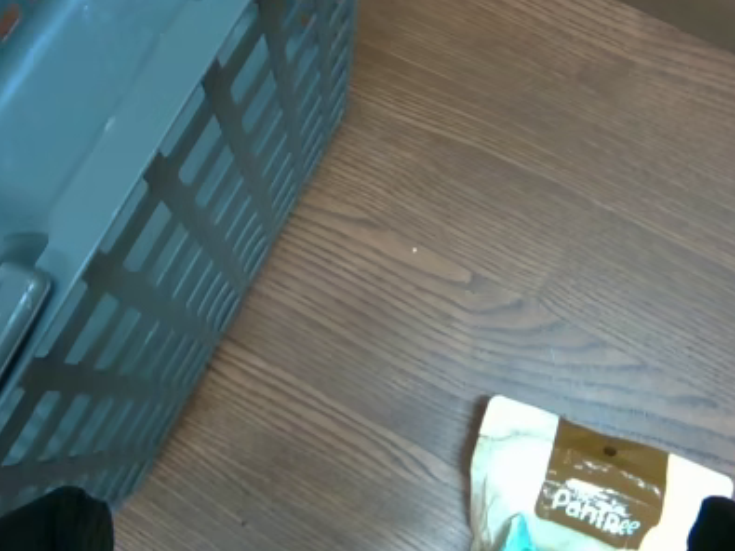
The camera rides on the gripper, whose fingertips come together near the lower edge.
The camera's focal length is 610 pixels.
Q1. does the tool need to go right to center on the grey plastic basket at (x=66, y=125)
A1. No.

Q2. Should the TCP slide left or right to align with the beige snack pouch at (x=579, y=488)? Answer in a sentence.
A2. Relative to the gripper, the beige snack pouch at (x=579, y=488) is on the right.

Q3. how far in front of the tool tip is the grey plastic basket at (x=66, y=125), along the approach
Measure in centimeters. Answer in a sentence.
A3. Along the tool axis, the grey plastic basket at (x=66, y=125) sits beyond the tool tip by 37.1 cm.

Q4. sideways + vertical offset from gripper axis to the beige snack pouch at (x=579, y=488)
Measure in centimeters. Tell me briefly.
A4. Go 11.1 cm right and 18.0 cm down.

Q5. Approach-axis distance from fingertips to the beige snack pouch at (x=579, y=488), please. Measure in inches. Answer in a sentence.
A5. Ignoring sideways offset, the beige snack pouch at (x=579, y=488) is ahead of the fingertips along the tool axis by 8.0 in.

